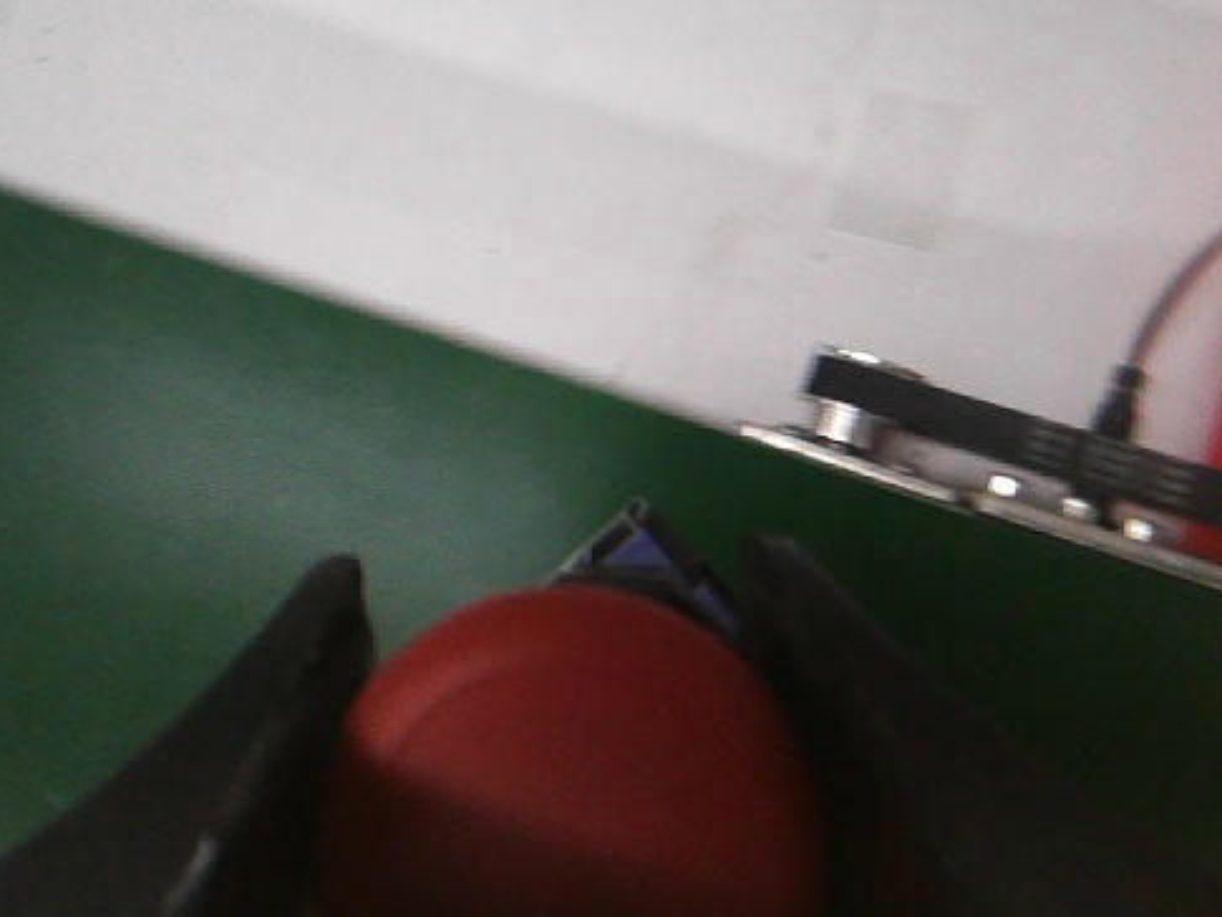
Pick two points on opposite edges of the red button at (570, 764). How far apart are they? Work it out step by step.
Physical size ≈ 3.3 cm
Endpoints: (338, 764), (802, 764)
Size in pixels = 802 - 338 = 464 px
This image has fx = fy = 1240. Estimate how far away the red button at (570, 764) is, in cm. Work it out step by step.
Depth = focal length × physical size / size in pixels = 1240 × 3.3 / 464 = 8.8 cm
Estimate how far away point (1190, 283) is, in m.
0.318
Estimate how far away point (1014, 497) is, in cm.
25.4
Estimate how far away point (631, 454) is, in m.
0.261
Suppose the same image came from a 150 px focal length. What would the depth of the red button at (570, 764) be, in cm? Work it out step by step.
Depth = focal length × physical size / size in pixels = 150 × 3.3 / 464 = 1.1 cm
